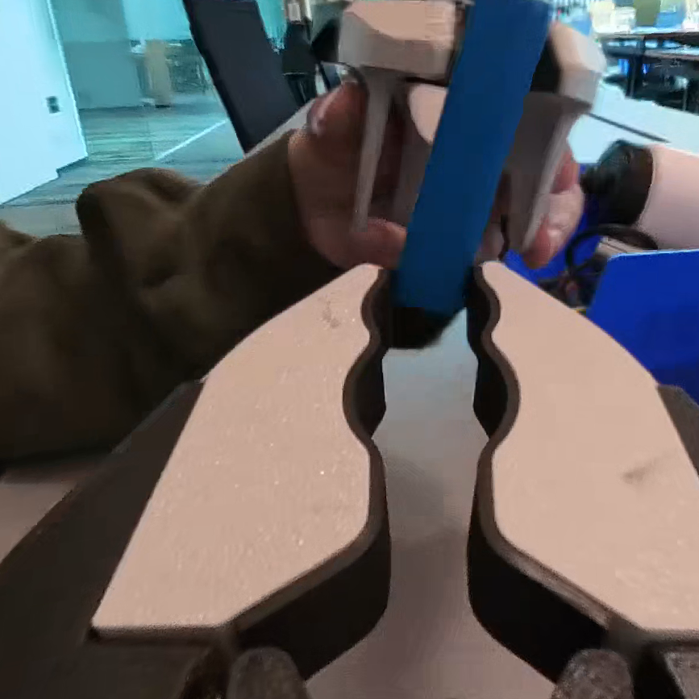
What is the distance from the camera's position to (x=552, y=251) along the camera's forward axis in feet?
0.765

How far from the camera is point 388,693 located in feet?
0.712

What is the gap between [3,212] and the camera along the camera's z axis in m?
4.222

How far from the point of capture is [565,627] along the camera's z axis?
0.220 ft

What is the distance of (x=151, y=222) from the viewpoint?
0.318 meters

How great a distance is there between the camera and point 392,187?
21.8 centimetres
